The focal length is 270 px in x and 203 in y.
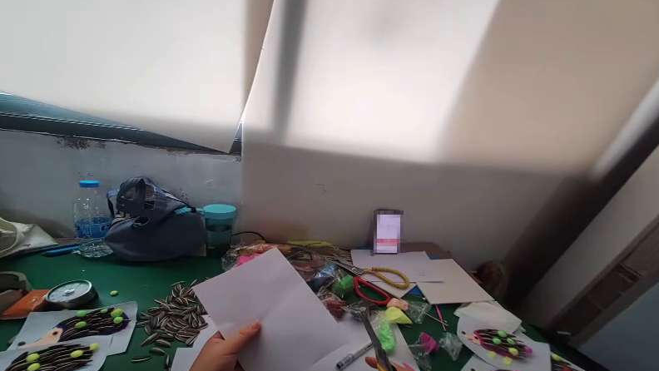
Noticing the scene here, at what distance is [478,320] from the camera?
1.735 feet

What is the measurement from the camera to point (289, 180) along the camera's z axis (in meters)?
0.678

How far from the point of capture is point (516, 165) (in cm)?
76.4

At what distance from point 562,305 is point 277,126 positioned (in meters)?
1.017

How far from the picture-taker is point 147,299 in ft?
1.514

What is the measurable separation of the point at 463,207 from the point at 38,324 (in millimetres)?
980

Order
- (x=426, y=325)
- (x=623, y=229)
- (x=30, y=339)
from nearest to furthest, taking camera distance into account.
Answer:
(x=30, y=339), (x=426, y=325), (x=623, y=229)

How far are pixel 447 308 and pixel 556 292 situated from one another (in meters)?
0.477

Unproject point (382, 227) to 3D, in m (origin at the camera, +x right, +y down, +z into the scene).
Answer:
(0.152, 0.165, 0.762)

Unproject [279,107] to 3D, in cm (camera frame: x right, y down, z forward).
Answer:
(-11.0, -22.0, 60.2)

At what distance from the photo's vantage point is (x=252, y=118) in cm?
59.7

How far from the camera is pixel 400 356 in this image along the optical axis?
414 millimetres

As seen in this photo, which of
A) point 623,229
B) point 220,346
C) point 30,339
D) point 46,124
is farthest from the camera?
point 623,229

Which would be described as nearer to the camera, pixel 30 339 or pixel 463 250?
pixel 30 339

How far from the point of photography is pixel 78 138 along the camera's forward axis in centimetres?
57.4

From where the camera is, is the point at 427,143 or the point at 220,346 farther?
the point at 427,143

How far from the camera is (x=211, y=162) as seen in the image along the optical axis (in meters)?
0.634

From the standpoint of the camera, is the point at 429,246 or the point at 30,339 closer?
the point at 30,339

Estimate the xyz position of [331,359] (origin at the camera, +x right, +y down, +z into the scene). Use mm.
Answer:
(3, 372, 385)

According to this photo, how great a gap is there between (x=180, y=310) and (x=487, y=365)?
0.558 metres

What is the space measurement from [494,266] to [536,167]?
0.477 meters

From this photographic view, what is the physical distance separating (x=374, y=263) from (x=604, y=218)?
0.650 meters

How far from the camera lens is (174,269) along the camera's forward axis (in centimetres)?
58.8
